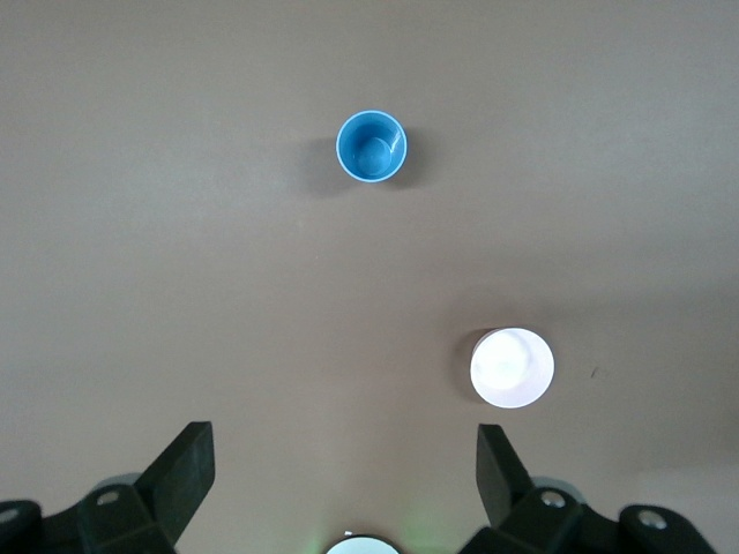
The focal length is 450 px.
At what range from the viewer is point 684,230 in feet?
2.10

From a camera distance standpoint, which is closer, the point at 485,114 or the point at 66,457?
the point at 485,114

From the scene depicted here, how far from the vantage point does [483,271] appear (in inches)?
25.71

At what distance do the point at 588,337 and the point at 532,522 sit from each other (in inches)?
25.06

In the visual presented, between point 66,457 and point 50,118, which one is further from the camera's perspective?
point 66,457

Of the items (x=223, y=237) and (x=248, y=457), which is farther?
(x=248, y=457)

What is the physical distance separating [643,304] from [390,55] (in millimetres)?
511

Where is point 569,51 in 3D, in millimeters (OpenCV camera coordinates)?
(268, -314, 604)

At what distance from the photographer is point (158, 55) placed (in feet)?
1.99

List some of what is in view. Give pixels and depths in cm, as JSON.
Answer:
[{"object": "white cup", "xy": [512, 367], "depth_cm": 66.8}]

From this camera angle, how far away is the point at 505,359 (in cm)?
66.6

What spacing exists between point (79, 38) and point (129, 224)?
256 mm

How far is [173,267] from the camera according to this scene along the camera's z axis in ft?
2.14

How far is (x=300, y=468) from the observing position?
2.300 ft

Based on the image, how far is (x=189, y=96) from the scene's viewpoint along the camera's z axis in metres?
0.62

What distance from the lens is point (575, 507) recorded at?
10.3 cm

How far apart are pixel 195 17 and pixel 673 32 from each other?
64.6 centimetres

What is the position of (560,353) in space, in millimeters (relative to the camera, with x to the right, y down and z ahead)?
(282, 108, 671)
